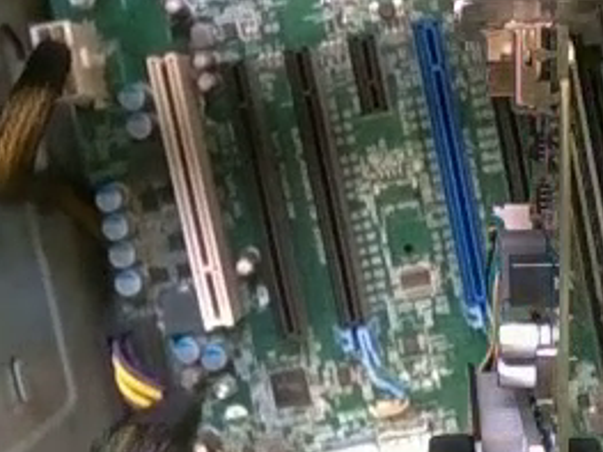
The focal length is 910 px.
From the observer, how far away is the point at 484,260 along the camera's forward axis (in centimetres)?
28.3

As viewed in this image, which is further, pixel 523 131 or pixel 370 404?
pixel 370 404

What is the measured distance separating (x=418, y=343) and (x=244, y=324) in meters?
0.057

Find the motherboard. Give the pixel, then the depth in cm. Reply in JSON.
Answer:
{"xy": [381, 246], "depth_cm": 29.3}

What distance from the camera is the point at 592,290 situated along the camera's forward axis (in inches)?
11.13

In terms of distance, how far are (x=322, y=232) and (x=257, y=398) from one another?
6.1 cm

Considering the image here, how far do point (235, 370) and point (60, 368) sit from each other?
55 millimetres

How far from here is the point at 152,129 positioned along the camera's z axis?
0.294 metres

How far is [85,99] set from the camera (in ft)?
0.956

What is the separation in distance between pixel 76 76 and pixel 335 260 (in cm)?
9.4

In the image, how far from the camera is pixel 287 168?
294 mm

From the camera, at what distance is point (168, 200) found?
0.986ft

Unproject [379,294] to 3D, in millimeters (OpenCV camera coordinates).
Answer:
(26, 22, 295)

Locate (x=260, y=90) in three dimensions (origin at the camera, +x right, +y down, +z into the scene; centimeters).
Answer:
(-1.2, -4.3, 29.3)

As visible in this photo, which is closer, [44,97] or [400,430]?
[44,97]

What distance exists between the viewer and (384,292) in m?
0.295

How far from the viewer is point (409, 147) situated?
0.288 meters

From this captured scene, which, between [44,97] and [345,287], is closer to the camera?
[44,97]
